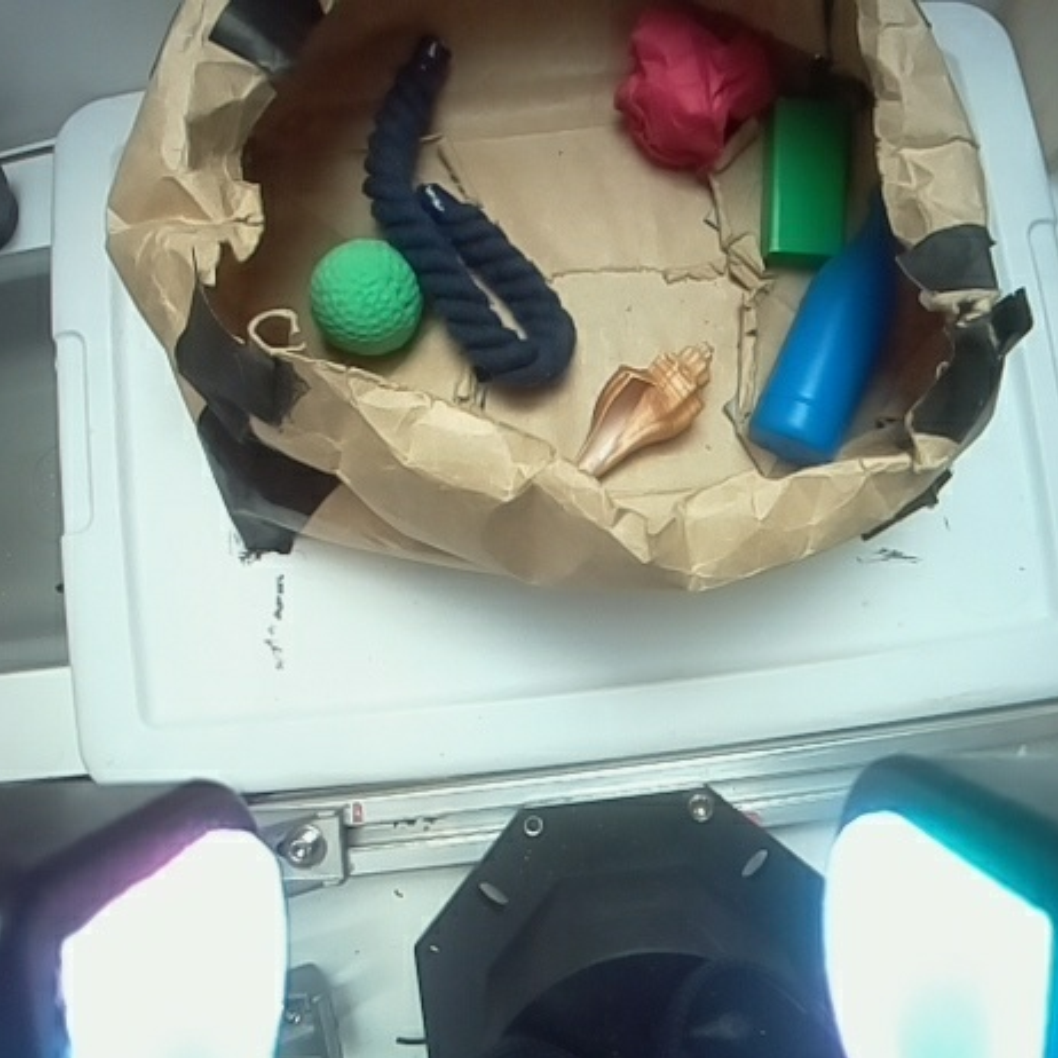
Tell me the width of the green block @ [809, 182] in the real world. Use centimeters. about 3.2 centimeters
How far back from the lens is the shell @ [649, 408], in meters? about 0.287 meters
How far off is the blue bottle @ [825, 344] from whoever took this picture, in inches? about 10.7 inches
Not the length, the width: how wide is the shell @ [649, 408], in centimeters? about 3.3 centimeters
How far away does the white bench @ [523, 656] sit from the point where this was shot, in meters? about 0.290 meters
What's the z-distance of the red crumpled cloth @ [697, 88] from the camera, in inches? about 10.7 inches
